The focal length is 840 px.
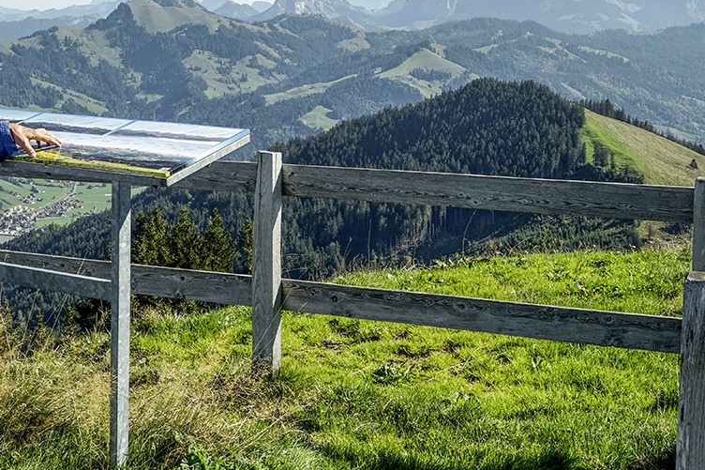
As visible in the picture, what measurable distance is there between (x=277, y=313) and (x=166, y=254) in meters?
22.4

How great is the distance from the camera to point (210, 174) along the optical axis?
6.74 m

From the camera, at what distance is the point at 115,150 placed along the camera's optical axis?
456 cm

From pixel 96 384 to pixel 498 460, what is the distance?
2.69 meters

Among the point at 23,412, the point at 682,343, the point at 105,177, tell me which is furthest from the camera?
the point at 23,412

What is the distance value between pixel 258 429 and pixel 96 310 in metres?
5.11

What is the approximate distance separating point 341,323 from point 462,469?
11.8 feet

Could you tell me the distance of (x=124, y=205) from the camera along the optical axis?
4.51 metres

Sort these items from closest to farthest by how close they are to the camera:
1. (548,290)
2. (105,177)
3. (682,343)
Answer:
(682,343) → (105,177) → (548,290)

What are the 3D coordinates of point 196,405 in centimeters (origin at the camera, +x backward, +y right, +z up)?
(-536, -99, -107)

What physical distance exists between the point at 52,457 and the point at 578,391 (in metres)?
4.09

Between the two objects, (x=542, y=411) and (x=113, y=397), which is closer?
(x=113, y=397)

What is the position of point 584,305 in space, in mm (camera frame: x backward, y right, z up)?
(-9760, 2611, -779)

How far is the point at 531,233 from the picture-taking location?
8044 cm

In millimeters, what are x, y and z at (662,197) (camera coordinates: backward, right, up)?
(-6086, 2189, 275)

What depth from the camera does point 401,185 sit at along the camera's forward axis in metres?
6.48

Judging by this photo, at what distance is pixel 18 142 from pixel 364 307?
117 inches

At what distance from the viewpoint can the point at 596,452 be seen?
5512 mm

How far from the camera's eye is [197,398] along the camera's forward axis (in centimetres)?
564

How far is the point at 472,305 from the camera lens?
618cm

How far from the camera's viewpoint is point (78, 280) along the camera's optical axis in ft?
16.0

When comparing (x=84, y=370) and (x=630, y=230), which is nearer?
(x=84, y=370)

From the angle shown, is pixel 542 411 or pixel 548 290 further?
pixel 548 290
